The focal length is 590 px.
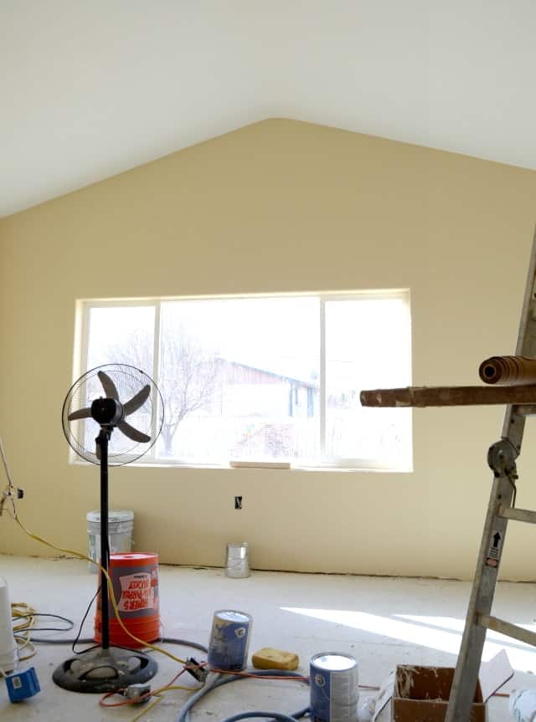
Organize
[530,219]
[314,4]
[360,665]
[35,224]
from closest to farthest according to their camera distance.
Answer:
[360,665] → [314,4] → [530,219] → [35,224]

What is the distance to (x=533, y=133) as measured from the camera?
3.60 m

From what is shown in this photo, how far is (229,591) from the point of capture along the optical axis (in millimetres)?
3617

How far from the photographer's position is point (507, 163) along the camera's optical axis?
4.09m

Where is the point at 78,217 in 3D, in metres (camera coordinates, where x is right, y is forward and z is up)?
(-1.54, 4.79, 1.16)

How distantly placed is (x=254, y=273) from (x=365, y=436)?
1.46m

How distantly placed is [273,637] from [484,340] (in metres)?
2.40

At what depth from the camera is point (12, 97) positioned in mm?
3490

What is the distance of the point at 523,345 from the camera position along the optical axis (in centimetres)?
155

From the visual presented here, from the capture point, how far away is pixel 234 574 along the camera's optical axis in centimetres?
398

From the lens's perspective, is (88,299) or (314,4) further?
(88,299)

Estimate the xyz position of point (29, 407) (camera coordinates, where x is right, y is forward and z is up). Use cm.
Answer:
(-190, 470, -37)

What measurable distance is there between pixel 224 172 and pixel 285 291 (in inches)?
42.3

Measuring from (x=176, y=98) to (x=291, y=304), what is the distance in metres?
1.64

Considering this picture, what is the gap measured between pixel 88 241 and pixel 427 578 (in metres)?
3.58

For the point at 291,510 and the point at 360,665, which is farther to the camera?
the point at 291,510

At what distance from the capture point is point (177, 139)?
4.49 m

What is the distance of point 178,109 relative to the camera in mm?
4082

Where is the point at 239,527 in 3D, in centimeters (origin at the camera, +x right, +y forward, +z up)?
(-20, 426, -120)

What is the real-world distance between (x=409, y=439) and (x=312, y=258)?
1486 mm

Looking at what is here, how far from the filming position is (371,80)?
3629 mm

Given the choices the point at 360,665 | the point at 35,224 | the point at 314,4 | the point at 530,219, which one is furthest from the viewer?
the point at 35,224
